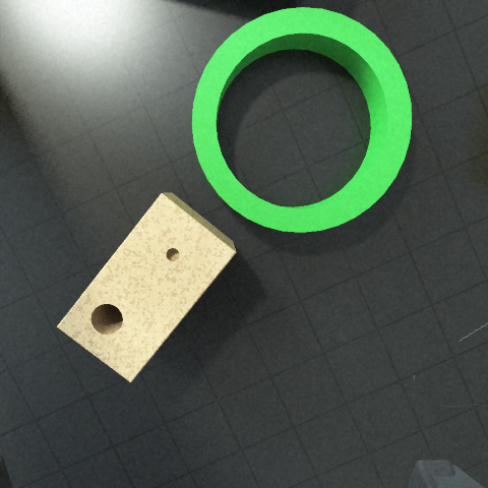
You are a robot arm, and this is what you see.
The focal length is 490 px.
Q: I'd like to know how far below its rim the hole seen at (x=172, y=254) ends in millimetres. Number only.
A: 5
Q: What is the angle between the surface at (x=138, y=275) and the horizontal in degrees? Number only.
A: 0
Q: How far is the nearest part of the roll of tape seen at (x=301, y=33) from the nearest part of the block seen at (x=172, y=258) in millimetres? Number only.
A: 13
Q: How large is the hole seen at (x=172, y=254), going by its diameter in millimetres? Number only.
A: 6
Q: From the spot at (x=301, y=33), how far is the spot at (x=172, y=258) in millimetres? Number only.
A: 112
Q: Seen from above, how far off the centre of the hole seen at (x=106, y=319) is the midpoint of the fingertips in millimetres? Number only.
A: 46
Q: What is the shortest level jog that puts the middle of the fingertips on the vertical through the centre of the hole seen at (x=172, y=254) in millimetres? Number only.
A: 42
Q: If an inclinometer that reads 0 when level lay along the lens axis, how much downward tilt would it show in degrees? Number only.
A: 83
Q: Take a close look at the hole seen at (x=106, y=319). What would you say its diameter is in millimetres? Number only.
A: 13
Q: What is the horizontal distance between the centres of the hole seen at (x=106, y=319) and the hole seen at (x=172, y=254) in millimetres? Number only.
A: 39
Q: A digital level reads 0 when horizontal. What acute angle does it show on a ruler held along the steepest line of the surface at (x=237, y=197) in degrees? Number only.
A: 0
